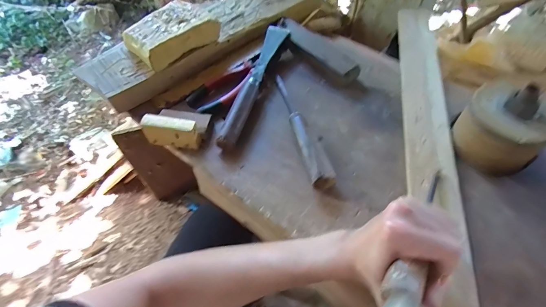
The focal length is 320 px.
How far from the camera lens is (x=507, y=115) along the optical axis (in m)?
0.398

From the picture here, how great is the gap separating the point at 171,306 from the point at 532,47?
2.361 meters

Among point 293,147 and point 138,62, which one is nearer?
point 293,147

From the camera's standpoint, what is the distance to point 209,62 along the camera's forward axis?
0.571m

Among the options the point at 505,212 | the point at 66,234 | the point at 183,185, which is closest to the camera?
the point at 505,212

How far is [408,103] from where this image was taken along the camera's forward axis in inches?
19.84

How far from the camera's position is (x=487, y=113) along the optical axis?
16.15 inches

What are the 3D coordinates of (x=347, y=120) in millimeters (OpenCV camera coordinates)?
(116, -52, 498)

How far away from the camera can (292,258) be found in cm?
33.9

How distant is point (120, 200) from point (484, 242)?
1.426m

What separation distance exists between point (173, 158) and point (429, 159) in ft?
2.686

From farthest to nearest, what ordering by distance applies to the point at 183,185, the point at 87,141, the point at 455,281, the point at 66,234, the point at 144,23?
the point at 87,141
the point at 66,234
the point at 183,185
the point at 144,23
the point at 455,281

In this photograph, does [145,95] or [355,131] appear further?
[145,95]

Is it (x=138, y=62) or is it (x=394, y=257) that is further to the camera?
(x=138, y=62)

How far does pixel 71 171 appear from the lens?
84.27 inches

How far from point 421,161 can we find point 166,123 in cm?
35.7

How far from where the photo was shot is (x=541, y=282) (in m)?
0.353

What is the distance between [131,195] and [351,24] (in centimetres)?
116.0

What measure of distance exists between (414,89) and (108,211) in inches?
53.99

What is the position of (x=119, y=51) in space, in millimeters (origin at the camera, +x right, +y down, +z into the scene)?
(-268, -179, 558)

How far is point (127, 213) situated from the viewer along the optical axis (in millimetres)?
1369

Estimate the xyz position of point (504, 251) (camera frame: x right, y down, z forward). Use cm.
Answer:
(27.1, 11.4, 37.5)

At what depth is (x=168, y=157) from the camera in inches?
40.92
